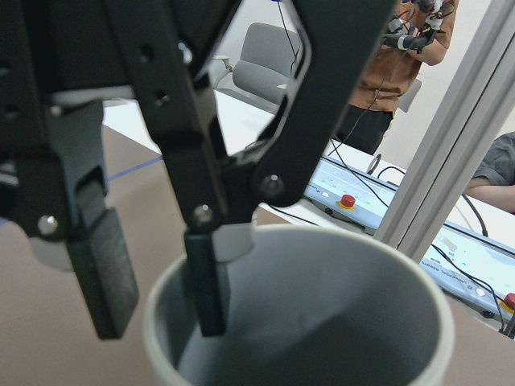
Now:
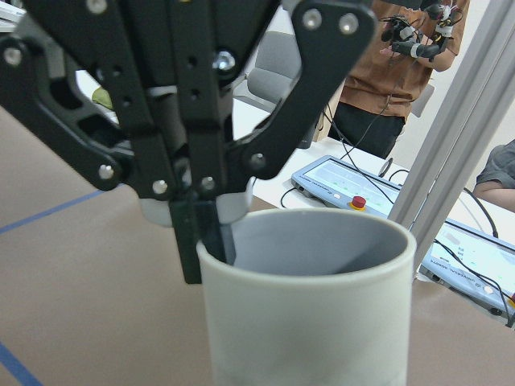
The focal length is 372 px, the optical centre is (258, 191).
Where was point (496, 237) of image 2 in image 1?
[485, 236]
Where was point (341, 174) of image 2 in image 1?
[329, 171]
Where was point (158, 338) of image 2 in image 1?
[132, 362]
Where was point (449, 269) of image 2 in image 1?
[440, 271]
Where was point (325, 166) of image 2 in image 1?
hidden
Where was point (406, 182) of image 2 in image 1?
[401, 185]
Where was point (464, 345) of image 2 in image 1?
[461, 357]
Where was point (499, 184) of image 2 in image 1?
[486, 181]
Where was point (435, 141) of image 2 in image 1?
[433, 142]
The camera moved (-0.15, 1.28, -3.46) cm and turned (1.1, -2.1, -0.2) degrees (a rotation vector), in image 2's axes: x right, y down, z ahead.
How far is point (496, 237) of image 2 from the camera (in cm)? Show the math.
Match in image 1: (485, 236)
Lens distortion: small
With the camera's turn undone = (485, 236) rotated by (-1.1, 2.1, 0.2) degrees = (505, 245)
Parallax in x = 505 - 496 = 9 px, too small to triangulate
Depth: about 84.9 cm
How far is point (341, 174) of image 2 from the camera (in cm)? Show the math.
Match in image 1: (329, 171)
Lens distortion: small
With the camera's turn undone = (329, 171) rotated by (-1.1, 2.1, 0.2) degrees = (343, 178)
Parallax in y = 178 - 174 = 4 px, too small to triangulate
Depth: about 95.6 cm
